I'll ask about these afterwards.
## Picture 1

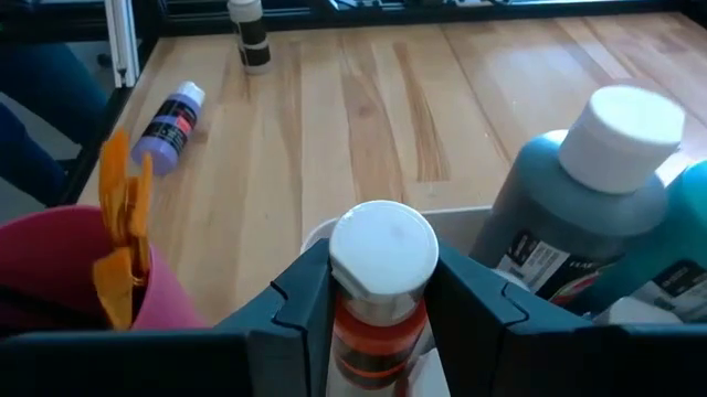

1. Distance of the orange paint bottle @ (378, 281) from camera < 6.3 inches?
yes
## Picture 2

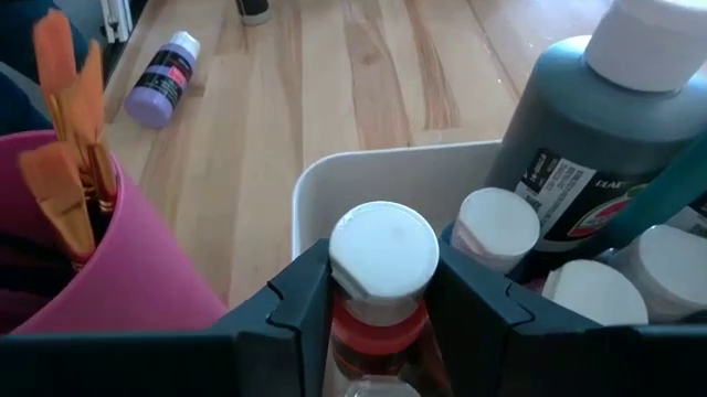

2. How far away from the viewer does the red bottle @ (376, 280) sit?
~3.3 inches
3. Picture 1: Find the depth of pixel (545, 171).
~4.9 inches
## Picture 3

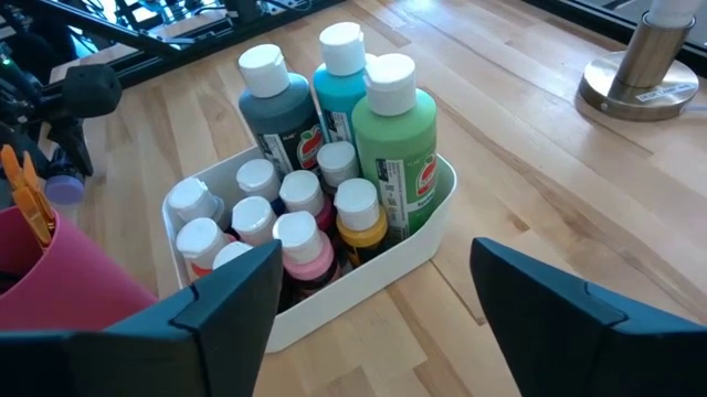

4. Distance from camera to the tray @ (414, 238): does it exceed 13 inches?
no
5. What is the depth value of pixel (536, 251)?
~11.3 inches
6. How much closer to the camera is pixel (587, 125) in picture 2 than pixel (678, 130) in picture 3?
9.3 inches
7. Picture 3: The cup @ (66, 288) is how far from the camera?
~8.3 inches
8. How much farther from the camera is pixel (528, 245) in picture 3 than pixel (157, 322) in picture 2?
6.5 inches
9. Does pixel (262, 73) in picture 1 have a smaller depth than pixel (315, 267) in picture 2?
no
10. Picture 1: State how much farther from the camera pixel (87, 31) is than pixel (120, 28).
~2.6 inches
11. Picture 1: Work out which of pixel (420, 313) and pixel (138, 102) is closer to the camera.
pixel (420, 313)
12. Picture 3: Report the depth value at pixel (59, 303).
~8.3 inches
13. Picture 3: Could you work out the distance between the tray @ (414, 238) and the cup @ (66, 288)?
~8.6 inches
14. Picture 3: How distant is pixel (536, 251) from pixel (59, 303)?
~13.0 inches
